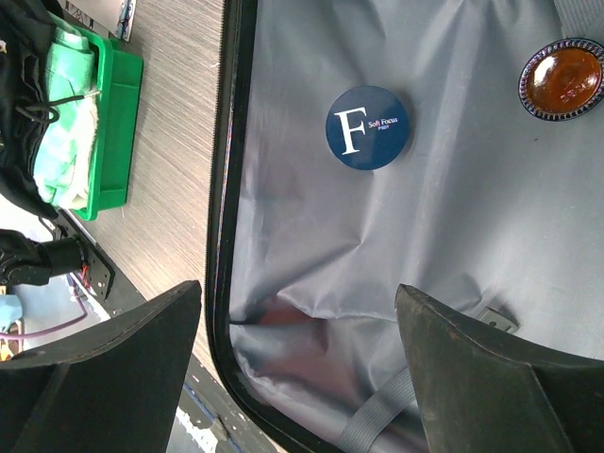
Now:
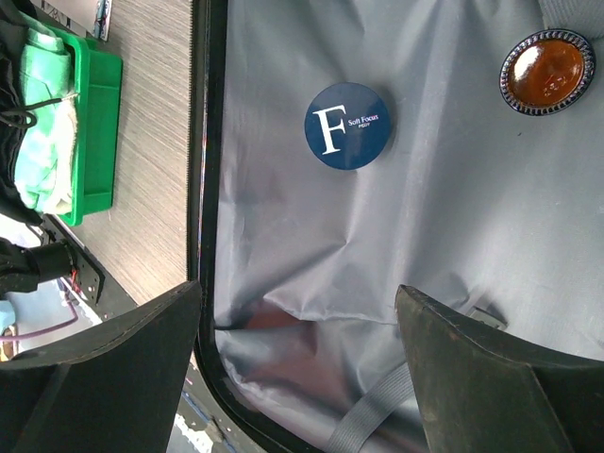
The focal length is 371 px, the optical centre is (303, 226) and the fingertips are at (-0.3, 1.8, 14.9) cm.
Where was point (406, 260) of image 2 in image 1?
[420, 261]
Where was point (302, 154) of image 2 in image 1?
[322, 154]
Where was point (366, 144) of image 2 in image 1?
[385, 146]
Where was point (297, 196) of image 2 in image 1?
[315, 195]
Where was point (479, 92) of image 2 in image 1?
[498, 98]
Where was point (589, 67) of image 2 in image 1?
out of view
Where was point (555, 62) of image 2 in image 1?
[574, 70]
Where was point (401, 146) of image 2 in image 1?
[419, 149]
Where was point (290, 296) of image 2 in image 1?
[303, 294]
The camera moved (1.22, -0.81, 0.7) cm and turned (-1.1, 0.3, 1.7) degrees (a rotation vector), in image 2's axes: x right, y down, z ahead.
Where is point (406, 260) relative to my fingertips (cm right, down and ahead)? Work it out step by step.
Match in image 1: (420, 261)
Lens distortion: small
With the camera's turn undone = (420, 261) rotated by (1.1, -0.3, -1.7) degrees = (419, 250)
Parallax in x = 419 − 406 = 13 px
Pixels from centre = 419 − 303 = 116 px
Depth = (focal length × move right − pixels from centre × move ahead) / parallax = (371 × 1.22 − 116 × 0.7) / 13 = (452.62 − 81.2) / 13 = 371.42 / 13 = 28.6 cm
Right of the camera = (x − centre x) × depth / focal length = (406 − 303) × 28.6 / 371 = 7.9 cm
Down from the camera = (y − centre y) × depth / focal length = (260 − 226) × 28.6 / 371 = 2.6 cm
From the fingertips = (right, down, depth) − fingertips = (7.9, 2.6, 28.6) − (-0.3, 1.8, 14.9) = (8.2, 0.8, 13.7) cm
Between the fingers? no
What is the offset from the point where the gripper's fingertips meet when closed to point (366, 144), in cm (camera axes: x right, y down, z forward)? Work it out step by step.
Match in image 1: (385, 146)
Lens distortion: small
With the camera's turn undone = (385, 146) rotated by (1.1, -0.3, -1.7) degrees = (381, 136)
Parallax in x = 381 − 366 = 15 px
Pixels from centre = 381 − 303 = 78 px
Depth = (focal length × move right − pixels from centre × move ahead) / parallax = (371 × 1.22 − 78 × 0.7) / 15 = (452.62 − 54.6) / 15 = 398.02 / 15 = 26.5 cm
Right of the camera = (x − centre x) × depth / focal length = (366 − 303) × 26.5 / 371 = 4.5 cm
Down from the camera = (y − centre y) × depth / focal length = (144 − 226) × 26.5 / 371 = -5.9 cm
From the fingertips = (right, down, depth) − fingertips = (4.5, -5.9, 26.5) − (-0.3, 1.8, 14.9) = (4.8, -7.7, 11.6) cm
Between the fingers? no
